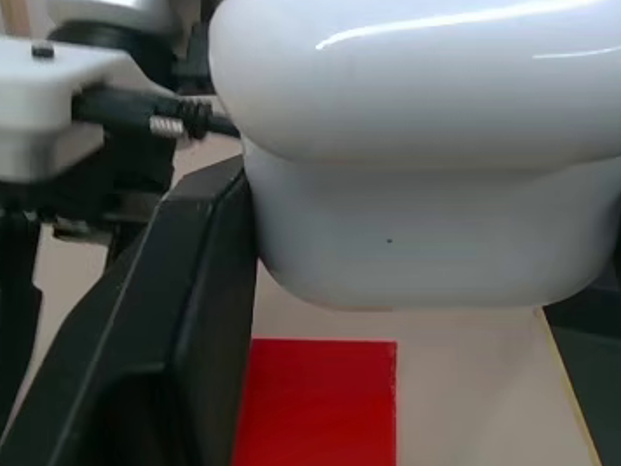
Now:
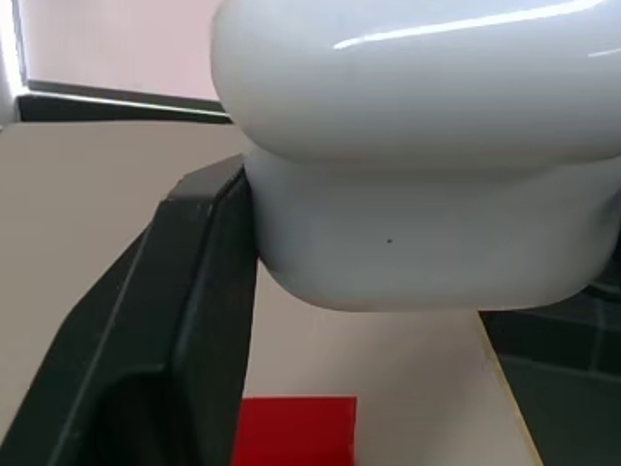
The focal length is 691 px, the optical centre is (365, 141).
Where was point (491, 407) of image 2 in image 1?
[543, 366]
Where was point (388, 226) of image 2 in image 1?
moved
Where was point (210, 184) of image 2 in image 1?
on the gripper
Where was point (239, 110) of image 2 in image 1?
on the gripper
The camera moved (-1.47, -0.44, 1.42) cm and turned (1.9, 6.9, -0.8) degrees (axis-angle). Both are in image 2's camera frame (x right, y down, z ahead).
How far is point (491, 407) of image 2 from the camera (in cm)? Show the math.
In image 1: (543, 366)
Lens distortion: small
With the camera's turn undone = (543, 366) rotated by (-1.9, -6.9, 0.8) degrees = (455, 388)
Shift in x = 455 − 491 = -36 px
Pixels from centre = 455 − 365 = 90 px
Depth = (focal length × move right − pixels from centre × move ahead) / shift = (691 × (-1.47) − 90 × 1.42) / (-36) = (-1015.77 − 127.8) / (-36) = -1143.57 / (-36) = 31.8 cm
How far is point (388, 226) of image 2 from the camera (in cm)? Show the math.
In image 1: it moved, so can't triangulate
Depth ≈ 9.0 cm
